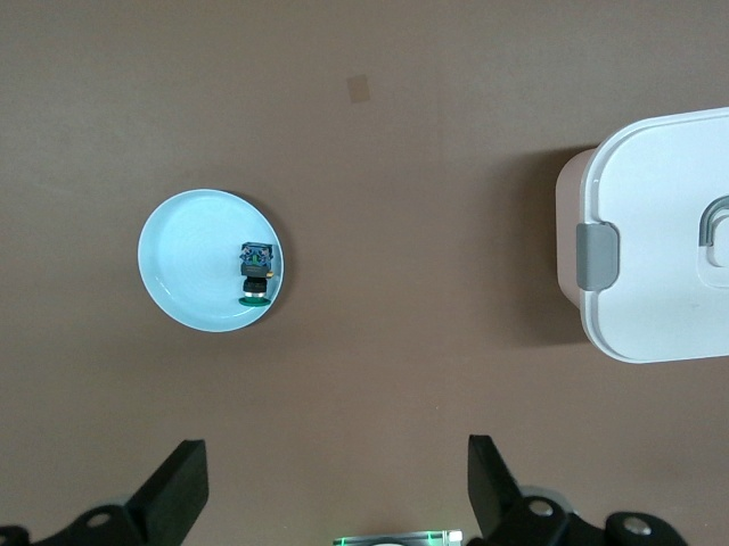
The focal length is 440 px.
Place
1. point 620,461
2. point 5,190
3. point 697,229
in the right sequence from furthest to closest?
point 620,461 > point 5,190 > point 697,229

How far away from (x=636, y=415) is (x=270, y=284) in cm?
54.0

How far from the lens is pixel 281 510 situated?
664 millimetres

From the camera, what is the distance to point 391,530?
26.39 inches

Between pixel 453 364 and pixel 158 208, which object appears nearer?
pixel 158 208

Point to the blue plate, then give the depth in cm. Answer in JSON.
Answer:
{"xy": [183, 256], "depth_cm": 57.1}

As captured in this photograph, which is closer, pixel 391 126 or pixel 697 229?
pixel 697 229

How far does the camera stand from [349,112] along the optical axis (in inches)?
20.82

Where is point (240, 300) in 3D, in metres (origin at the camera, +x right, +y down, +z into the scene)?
(-0.161, 0.029, 0.557)

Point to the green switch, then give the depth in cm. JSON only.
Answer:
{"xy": [259, 273], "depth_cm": 54.6}

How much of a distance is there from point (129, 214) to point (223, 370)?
0.788ft

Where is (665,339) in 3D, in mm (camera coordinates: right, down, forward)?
(291, 60, 428)

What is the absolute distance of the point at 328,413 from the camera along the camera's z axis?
62.5 cm

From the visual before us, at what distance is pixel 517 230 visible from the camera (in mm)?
560

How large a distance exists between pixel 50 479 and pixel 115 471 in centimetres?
10.1

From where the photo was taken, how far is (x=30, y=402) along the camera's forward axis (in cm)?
62.7

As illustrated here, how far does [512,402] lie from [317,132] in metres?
0.447

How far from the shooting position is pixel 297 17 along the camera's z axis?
1.657ft

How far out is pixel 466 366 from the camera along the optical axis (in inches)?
23.83
